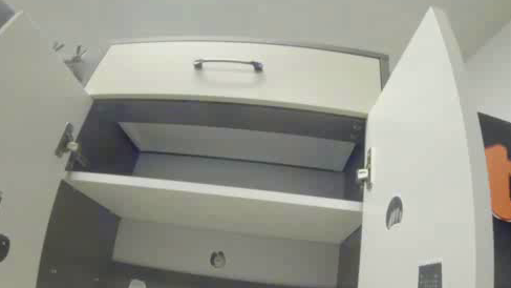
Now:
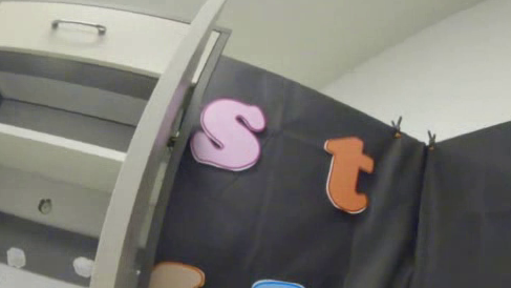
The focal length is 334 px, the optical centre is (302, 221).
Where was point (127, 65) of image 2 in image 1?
[295, 103]
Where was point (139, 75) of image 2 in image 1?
[311, 112]
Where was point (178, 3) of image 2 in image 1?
[265, 36]
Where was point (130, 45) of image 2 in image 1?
[294, 81]
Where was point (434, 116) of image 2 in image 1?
out of view
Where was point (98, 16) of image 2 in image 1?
[246, 52]
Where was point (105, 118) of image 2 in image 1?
[266, 161]
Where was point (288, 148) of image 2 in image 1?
hidden
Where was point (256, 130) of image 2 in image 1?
hidden
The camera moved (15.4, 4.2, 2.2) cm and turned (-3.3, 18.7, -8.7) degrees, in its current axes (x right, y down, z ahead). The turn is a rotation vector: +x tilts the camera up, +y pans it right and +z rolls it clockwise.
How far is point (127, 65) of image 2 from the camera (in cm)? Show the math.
Same point in image 1: (295, 103)
Lens distortion: too large to triangulate
Estimated depth ~ 40.3 cm
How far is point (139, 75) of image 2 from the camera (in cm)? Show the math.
Same point in image 1: (311, 112)
Lens distortion: too large to triangulate
Estimated depth ~ 41.8 cm
